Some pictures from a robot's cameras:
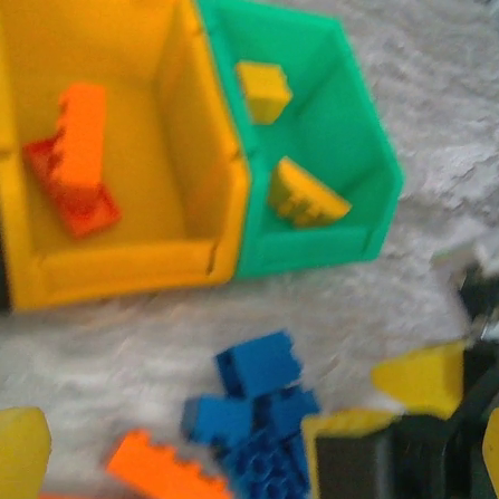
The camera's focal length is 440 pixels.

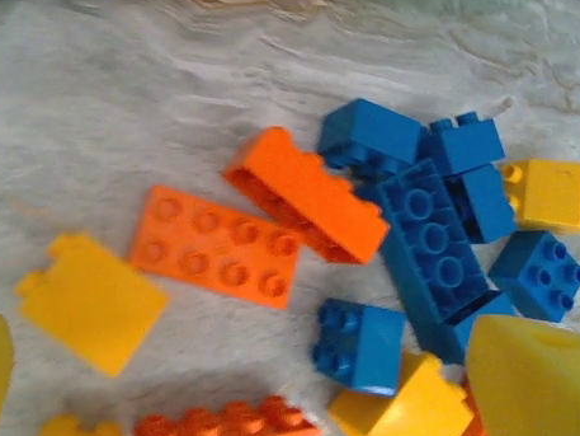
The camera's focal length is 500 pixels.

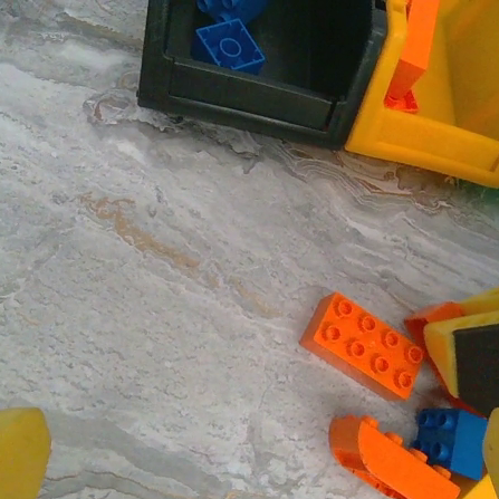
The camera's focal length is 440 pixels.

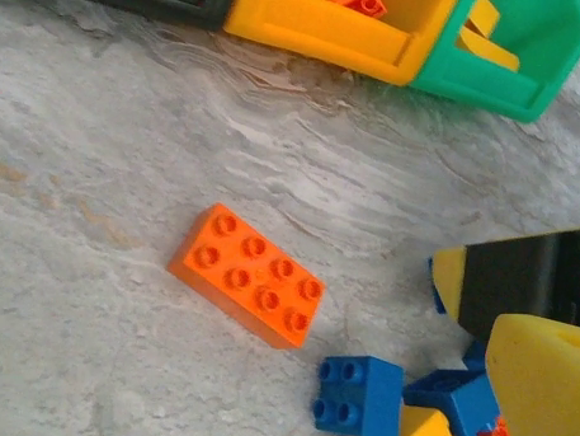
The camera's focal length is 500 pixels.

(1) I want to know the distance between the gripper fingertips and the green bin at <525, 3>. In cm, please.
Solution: 36.0 centimetres
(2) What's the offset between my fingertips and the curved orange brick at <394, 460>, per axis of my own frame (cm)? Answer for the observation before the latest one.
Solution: 6.3 centimetres right, 10.3 centimetres down, 8.2 centimetres forward
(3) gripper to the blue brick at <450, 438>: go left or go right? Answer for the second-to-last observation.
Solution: right
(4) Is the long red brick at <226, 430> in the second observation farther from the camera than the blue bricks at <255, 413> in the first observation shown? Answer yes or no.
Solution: no
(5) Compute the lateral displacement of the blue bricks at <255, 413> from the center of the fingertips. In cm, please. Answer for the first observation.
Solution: 0.6 centimetres left
